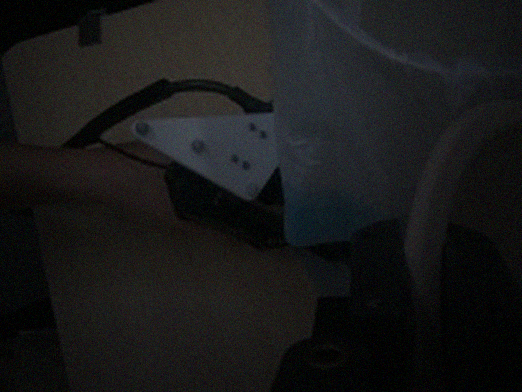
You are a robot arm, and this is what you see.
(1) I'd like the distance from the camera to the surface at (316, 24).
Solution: 20.8 cm.
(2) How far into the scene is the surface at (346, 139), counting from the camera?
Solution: 22.3 cm.
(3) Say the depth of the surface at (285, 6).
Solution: 22.1 cm.
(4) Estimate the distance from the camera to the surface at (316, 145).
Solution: 22.8 cm.
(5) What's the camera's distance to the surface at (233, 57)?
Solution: 55.6 cm.
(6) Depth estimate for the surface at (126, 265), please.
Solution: 44.4 cm.
